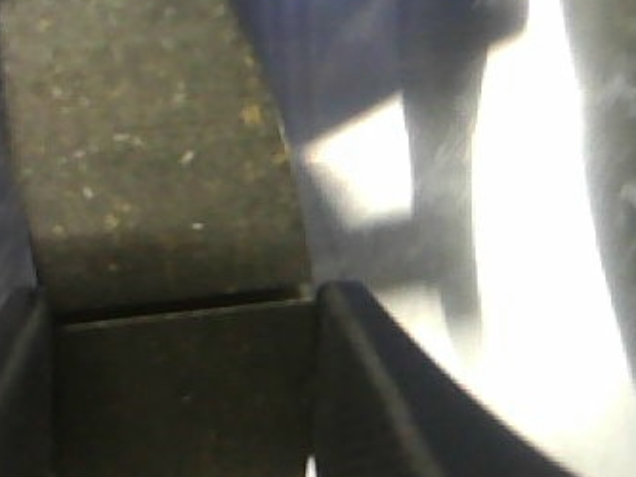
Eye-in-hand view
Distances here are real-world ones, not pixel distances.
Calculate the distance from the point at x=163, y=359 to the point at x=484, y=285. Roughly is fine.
0.27 m.
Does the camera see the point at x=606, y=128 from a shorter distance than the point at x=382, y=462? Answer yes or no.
No.
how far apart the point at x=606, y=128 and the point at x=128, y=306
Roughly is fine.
0.35 m.
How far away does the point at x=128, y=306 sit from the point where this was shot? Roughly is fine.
0.11 m.
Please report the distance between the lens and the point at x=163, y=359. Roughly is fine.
0.11 m.
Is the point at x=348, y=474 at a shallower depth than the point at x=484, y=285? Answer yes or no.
Yes.
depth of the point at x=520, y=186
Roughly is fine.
0.40 m.
